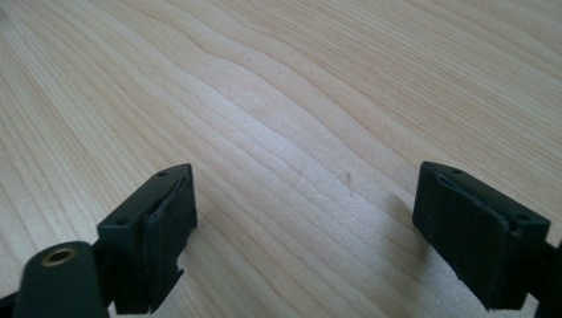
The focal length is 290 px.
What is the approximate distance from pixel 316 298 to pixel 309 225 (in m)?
0.02

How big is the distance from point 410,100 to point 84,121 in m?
0.14

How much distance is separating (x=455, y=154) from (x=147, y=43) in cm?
15.3

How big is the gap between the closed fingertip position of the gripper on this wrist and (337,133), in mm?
24

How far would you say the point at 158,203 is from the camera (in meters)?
0.07

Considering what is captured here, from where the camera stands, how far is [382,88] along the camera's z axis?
0.436ft

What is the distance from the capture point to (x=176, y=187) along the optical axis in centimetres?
7.4

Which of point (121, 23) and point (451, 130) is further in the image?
point (121, 23)

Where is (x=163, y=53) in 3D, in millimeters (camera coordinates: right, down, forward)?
(-58, -52, 143)

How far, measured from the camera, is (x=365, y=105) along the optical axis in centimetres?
12.8

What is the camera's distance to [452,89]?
0.436 ft

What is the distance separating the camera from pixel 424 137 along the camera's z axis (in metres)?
0.12

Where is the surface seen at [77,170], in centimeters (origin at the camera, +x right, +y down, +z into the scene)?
(-7.9, 0.4, 11.1)

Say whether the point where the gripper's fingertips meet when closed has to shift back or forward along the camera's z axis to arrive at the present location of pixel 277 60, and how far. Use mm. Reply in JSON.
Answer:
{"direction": "forward", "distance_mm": 29}

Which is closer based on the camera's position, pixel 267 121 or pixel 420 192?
pixel 420 192

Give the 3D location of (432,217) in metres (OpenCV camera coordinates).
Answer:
(0.042, 0.017, 0.080)

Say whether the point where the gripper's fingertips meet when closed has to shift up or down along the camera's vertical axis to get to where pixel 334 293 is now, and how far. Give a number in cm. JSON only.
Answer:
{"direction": "down", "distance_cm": 3.6}

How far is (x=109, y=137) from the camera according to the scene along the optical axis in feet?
0.39

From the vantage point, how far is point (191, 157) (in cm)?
11.4

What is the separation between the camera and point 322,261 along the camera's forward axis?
0.10 metres

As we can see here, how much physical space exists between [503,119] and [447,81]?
0.03m

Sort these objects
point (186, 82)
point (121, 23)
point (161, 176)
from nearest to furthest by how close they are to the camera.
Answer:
point (161, 176)
point (186, 82)
point (121, 23)

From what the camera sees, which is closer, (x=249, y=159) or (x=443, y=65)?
(x=249, y=159)

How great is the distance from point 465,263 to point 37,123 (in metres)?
0.16

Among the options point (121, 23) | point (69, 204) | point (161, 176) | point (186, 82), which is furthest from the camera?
point (121, 23)

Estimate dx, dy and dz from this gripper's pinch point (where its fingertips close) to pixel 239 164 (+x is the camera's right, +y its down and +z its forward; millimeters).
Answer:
(-25, -4, 0)

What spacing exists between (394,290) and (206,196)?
0.07m
